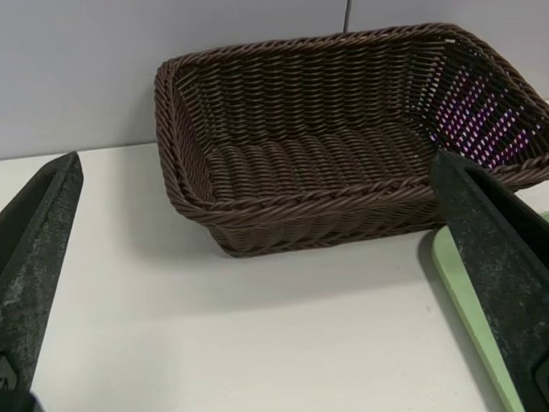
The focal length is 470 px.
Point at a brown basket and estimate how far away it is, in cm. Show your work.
Position in the image: (307, 123)
Edge pixels: (354, 33), (378, 236)
Apparent size = √((378 - 354)² + (236 - 33)²) = 204 px
True size ≈ 18.8 cm
Depth = focal length × true size / apparent size = 470 × 18.8 / 204 = 43.3 cm
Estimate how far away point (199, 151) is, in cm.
45.2
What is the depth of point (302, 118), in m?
0.475
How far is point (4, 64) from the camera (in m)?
0.432
